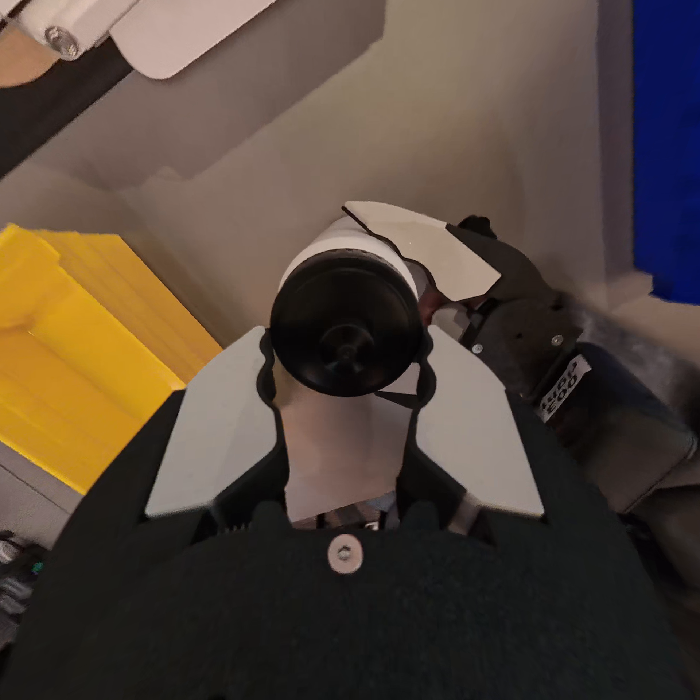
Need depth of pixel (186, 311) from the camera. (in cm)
34 cm.
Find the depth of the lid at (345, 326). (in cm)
11 cm.
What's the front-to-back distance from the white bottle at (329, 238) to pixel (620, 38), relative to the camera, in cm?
10 cm.
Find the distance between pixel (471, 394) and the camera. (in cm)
9 cm.
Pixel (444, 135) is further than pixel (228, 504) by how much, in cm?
20 cm.
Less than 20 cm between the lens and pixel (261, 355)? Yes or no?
Yes.
